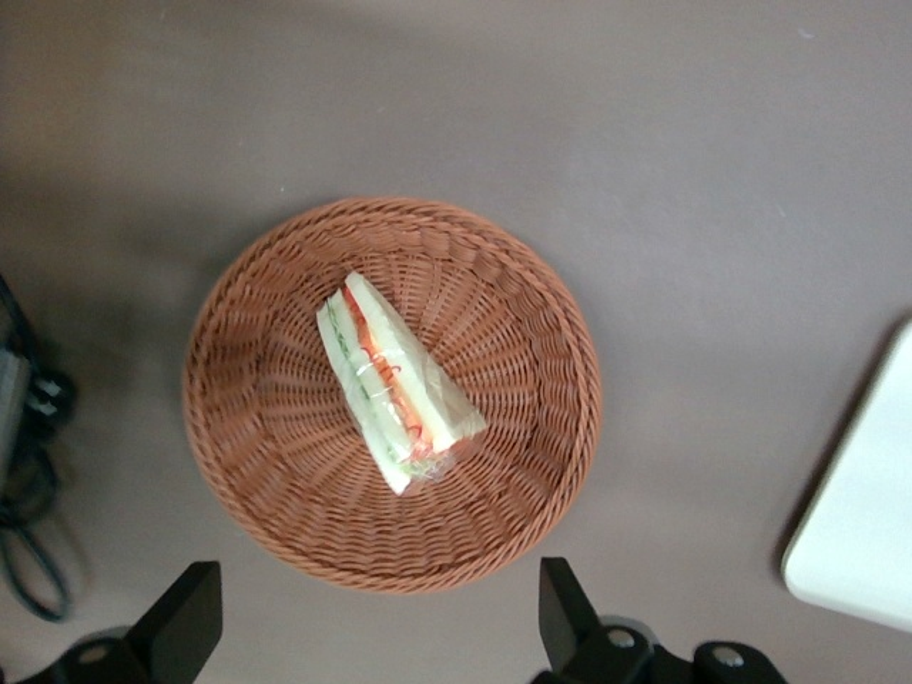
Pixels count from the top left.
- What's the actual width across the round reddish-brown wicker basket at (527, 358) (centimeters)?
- 29.0 centimeters, roughly.
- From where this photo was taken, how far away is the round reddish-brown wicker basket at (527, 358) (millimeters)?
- 424 millimeters or so.
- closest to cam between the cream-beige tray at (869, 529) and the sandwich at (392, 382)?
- The sandwich is closest.
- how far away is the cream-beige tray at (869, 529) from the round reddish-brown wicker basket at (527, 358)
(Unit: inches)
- About 13.3 inches apart.
